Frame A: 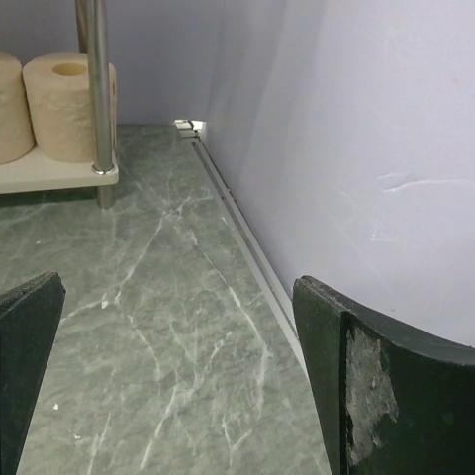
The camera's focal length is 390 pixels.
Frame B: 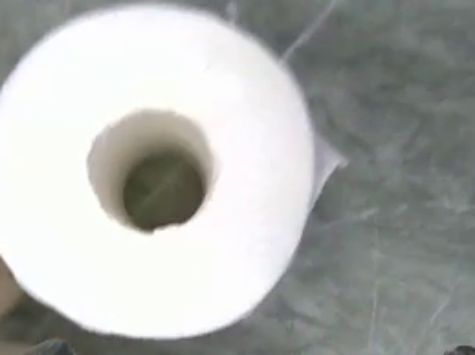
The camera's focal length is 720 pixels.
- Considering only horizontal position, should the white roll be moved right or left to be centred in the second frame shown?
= right
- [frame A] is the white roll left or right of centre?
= left
